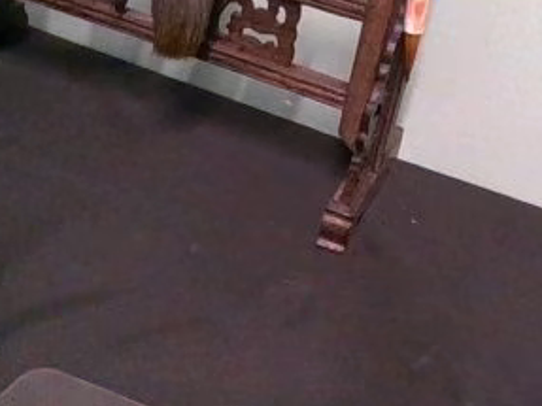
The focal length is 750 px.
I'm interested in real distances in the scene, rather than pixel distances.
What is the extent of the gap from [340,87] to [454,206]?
9.1cm

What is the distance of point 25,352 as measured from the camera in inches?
11.13

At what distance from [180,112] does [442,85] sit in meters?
0.15

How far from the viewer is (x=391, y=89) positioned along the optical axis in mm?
336

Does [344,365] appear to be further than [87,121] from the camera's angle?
No

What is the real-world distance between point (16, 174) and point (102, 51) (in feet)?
0.44

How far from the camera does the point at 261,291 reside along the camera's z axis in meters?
0.32

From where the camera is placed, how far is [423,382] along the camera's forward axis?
0.951 feet

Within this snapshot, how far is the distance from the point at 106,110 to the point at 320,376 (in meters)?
0.21

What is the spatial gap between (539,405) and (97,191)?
22.1cm

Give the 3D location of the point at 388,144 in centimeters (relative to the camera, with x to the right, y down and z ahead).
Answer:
(5.9, -2.9, 37.0)

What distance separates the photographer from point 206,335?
29.8cm

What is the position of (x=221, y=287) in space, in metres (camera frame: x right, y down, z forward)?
(-0.020, 0.036, 0.321)

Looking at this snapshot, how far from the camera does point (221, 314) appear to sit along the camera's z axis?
12.15 inches

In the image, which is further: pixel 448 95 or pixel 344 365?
pixel 448 95

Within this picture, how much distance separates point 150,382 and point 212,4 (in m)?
0.17

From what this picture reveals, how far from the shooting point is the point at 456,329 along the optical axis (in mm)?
315

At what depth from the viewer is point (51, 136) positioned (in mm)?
398

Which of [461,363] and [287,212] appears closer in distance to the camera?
[461,363]

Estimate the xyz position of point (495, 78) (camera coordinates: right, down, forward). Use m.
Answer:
(0.117, -0.065, 0.375)

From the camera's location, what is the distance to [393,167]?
1.358 ft
